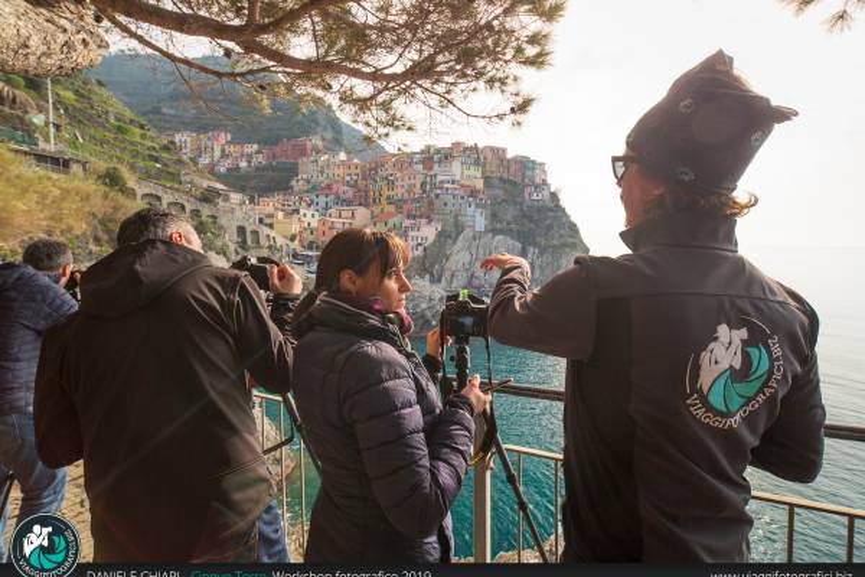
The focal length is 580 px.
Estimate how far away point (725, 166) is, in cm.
101.6
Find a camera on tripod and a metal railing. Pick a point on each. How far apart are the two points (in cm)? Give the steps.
Camera on tripod: pixel (464, 316), depth ≈ 133.2 cm
Metal railing: pixel (483, 481), depth ≈ 189.4 cm
Gap in the image plane ≈ 56.8 cm
Depth gap = 189.4 − 133.2 = 56.2 cm
Total distance = √(gap in the image plane² + depth gap²) = √(56.8² + 56.2²) = 79.9 cm
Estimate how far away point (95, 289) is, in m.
1.283
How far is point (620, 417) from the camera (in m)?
1.000
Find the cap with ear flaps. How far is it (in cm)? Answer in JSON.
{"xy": [705, 129], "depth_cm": 101.7}
